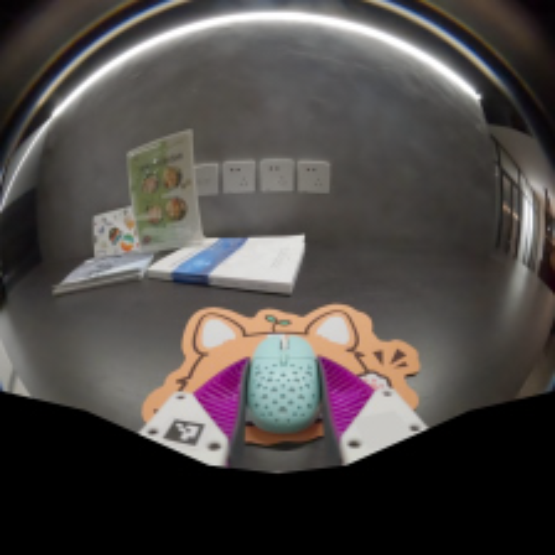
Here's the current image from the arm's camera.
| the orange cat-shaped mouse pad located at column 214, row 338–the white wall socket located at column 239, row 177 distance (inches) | 18.2 |
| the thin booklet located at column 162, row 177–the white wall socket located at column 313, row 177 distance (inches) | 16.1 |
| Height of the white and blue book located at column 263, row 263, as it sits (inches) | 1.3 |
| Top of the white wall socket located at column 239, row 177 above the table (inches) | 9.2 |
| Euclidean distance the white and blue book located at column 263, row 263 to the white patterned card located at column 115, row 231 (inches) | 20.9 |
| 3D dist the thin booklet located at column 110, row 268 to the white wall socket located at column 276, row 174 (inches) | 20.0 |
